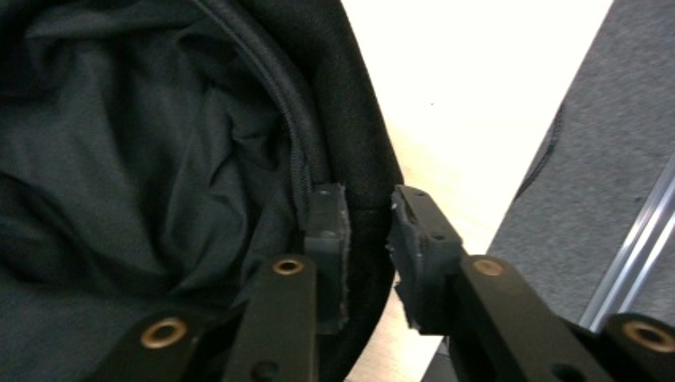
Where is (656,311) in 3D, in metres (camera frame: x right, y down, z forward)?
(0.725, 0.274, 0.781)

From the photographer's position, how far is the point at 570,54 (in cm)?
16.4

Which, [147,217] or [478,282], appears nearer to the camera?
[478,282]

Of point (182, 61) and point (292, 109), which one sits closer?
point (292, 109)

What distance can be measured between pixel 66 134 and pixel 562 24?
0.760 feet

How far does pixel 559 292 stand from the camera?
78.5 cm

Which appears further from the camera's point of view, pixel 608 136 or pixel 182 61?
pixel 608 136

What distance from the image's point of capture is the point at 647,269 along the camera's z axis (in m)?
0.777

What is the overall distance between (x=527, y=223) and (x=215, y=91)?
2.597 ft

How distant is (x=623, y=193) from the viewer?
2.497ft

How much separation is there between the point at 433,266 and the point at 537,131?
0.408 feet

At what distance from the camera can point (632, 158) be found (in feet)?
2.464

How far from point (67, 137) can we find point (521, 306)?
0.582ft

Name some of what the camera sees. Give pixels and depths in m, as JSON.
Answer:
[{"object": "black hat", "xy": [159, 144], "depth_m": 0.162}]

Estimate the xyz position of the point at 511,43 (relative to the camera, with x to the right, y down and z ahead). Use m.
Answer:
(0.084, -0.070, 0.164)

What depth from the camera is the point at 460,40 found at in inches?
6.48

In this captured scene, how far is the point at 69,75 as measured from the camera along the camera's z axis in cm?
15.0

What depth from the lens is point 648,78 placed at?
733 mm
